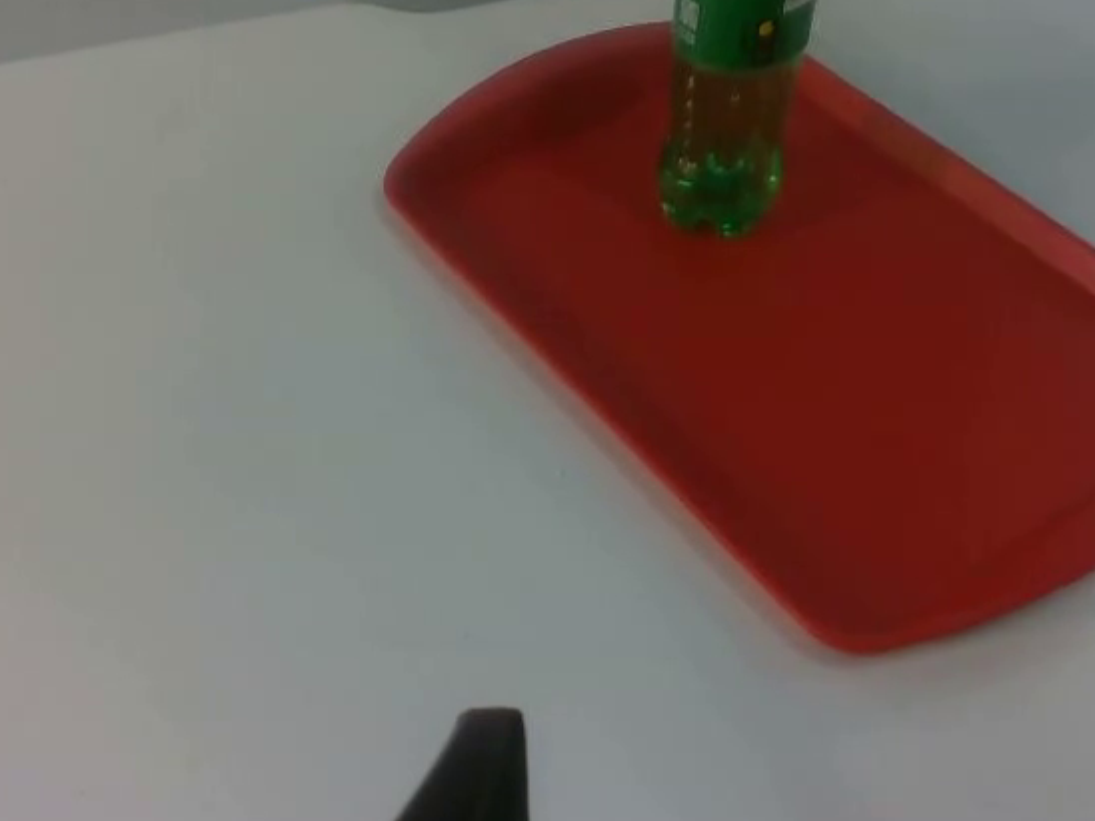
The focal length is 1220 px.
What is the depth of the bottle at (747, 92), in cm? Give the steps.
Physical span ≈ 5.4 cm
Edges: (671, 86), (790, 96)
Span in pixels = √((790 − 671)² + (96 − 86)²) = 119 px
Distance from the camera = focal length × physical span ÷ span in pixels = 1220 × 5.4 ÷ 119 = 55.4 cm
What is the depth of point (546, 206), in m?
0.618
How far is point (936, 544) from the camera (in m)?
0.487
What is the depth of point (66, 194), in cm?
61.7
